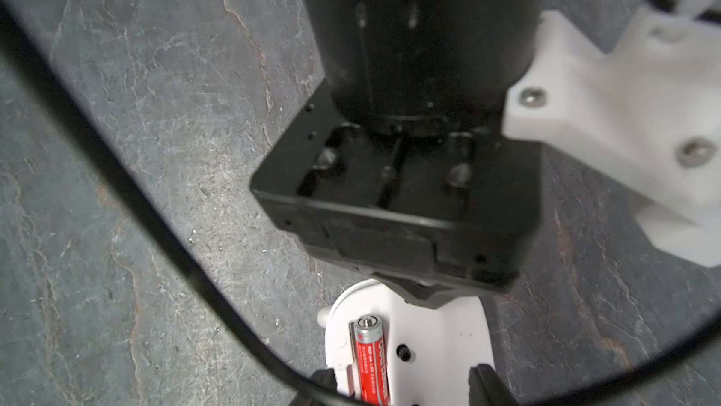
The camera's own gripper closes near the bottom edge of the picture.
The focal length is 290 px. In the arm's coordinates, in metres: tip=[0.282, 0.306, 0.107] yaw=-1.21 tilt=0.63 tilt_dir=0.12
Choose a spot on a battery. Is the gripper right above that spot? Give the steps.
Battery: pixel (370, 341)
Going straight down, the gripper lands at: (385, 346)
Error right in the image ≈ -0.007 m
Error up in the image ≈ 0.003 m
Image right, in the arm's axes = (cos(yaw), sin(yaw)) = (cos(-1.21), sin(-1.21)) = (0.353, -0.936)
Image up, in the arm's axes = (-sin(yaw), cos(yaw)) = (0.936, 0.353)
Move = error right · image right + error up · image up = -0.007 · (0.353, -0.936) + 0.003 · (0.936, 0.353) = (0.000, 0.008) m
Target = tip + move = (0.282, 0.306) + (0.000, 0.008) = (0.282, 0.314) m
Length of the move = √(0.000² + 0.008²) = 0.008 m
Lined up (within 0.02 m)? 0.008 < 0.02, so yes
